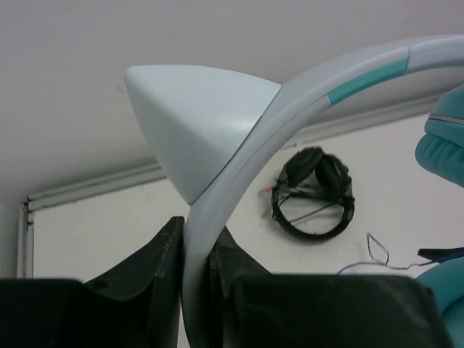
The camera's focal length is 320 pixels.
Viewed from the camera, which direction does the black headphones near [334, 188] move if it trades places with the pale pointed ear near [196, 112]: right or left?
left
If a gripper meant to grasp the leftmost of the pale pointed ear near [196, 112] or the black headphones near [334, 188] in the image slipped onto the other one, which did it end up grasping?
the black headphones
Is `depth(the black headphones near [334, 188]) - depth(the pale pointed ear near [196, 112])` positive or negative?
positive
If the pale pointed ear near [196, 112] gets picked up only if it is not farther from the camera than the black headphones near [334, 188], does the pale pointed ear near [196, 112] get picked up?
yes
